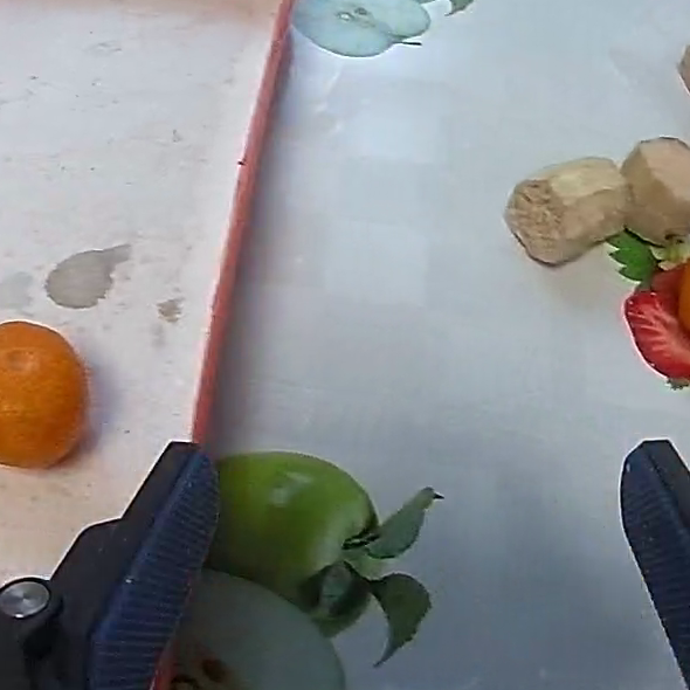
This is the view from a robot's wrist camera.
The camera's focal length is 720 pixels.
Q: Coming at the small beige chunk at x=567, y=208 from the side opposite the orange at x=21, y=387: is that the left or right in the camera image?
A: right
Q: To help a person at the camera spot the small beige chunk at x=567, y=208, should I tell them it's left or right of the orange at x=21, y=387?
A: right
